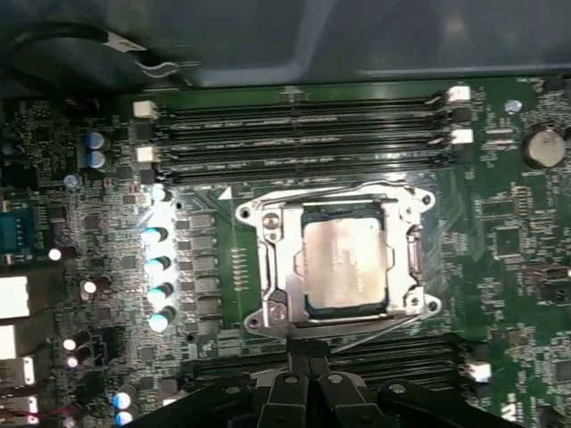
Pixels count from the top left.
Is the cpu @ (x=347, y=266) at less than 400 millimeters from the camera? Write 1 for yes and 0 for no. 1
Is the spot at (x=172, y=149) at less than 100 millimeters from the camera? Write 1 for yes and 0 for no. 0
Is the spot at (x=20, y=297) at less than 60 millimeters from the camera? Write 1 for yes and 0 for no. 0
